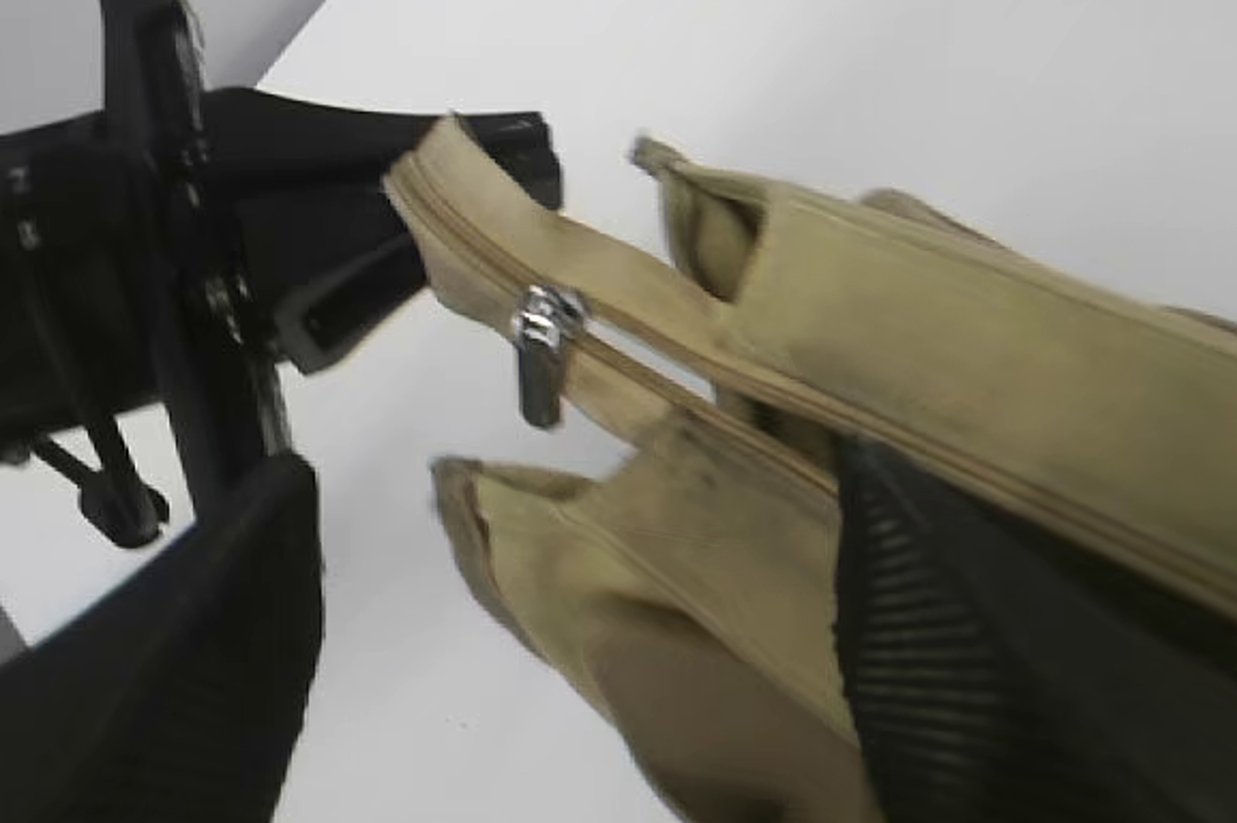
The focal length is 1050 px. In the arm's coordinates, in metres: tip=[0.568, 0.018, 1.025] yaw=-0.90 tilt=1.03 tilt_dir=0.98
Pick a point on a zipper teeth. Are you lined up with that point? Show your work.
Zipper teeth: at (770, 395)
Spot straight below the gripper: (950, 781)
Gap right in the picture ~ 0.003 m
Gap up in the picture ~ 0.054 m
Picture right, in the arm's axes = (cos(yaw), sin(yaw)) = (cos(-0.90), sin(-0.90)) = (0.622, -0.783)
Picture up, in the arm's axes = (-sin(yaw), cos(yaw)) = (0.783, 0.622)
Move = gap right * picture right + gap up * picture up = 0.003 * (0.622, -0.783) + 0.054 * (0.783, 0.622) = (0.044, 0.031) m
New position = tip + move = (0.568, 0.018) + (0.044, 0.031) = (0.612, 0.049) m
Distance to move = sqrt(0.044**2 + 0.031**2) = 0.054 m
Lined up (within 0.02 m)? 0.054 >= 0.02, so no
